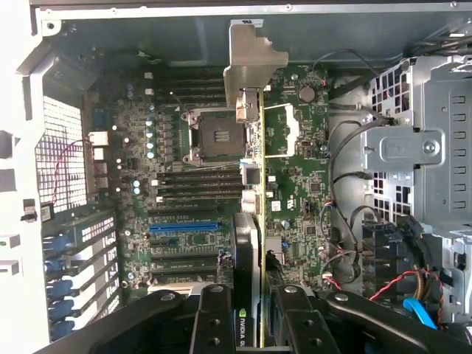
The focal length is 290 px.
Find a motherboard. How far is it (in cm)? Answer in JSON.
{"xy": [189, 166], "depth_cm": 38.1}
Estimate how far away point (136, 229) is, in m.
0.384
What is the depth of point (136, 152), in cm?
37.8
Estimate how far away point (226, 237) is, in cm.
38.7
